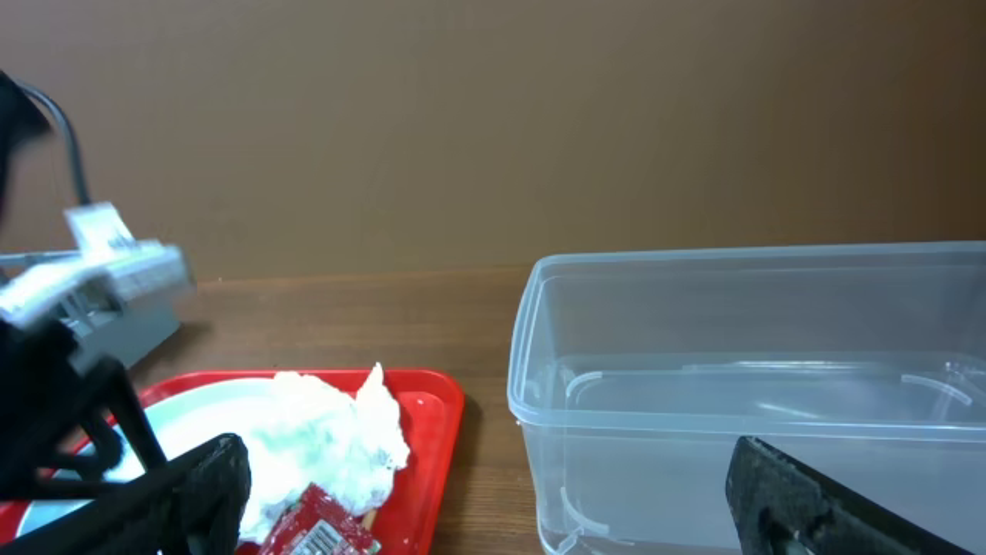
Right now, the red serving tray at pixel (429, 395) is 32.4 cm from the gripper tips.
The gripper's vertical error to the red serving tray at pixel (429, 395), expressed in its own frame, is 18.7 cm down.
